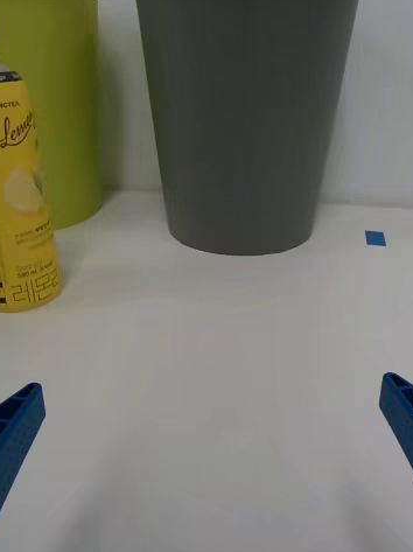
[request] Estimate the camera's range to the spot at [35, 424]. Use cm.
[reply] I'd estimate 13.8 centimeters.
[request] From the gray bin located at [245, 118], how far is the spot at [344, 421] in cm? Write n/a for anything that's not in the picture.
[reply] Close to 24.6 centimeters.
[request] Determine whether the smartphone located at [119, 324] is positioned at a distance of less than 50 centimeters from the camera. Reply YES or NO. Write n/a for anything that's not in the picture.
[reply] n/a
